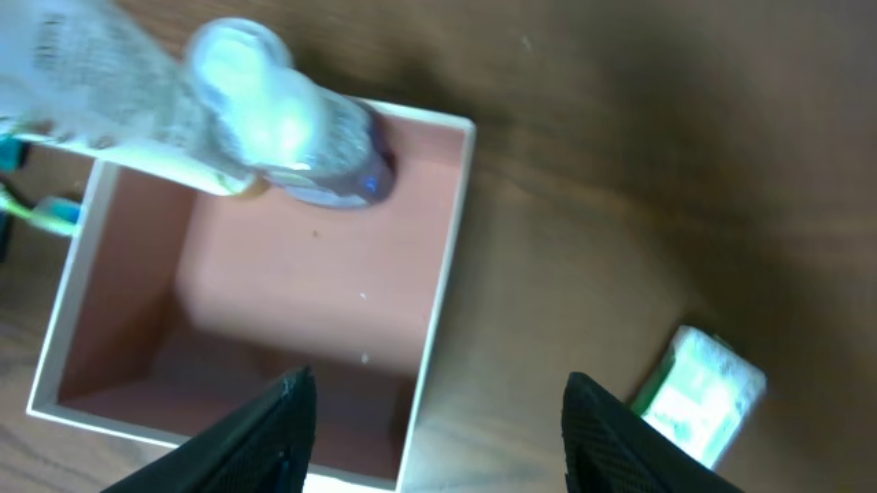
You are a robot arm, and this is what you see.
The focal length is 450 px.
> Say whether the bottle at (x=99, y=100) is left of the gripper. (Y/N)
Y.
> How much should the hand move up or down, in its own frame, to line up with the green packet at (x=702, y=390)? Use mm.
You'd move 127 mm down.
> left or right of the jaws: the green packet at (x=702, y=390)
The green packet at (x=702, y=390)? right.
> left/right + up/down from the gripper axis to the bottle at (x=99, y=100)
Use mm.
Shift 130 mm left and 51 mm up.
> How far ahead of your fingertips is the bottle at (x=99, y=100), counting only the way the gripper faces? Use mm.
The bottle at (x=99, y=100) is 105 mm ahead.
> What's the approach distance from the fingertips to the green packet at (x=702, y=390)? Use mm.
That'd be 142 mm.
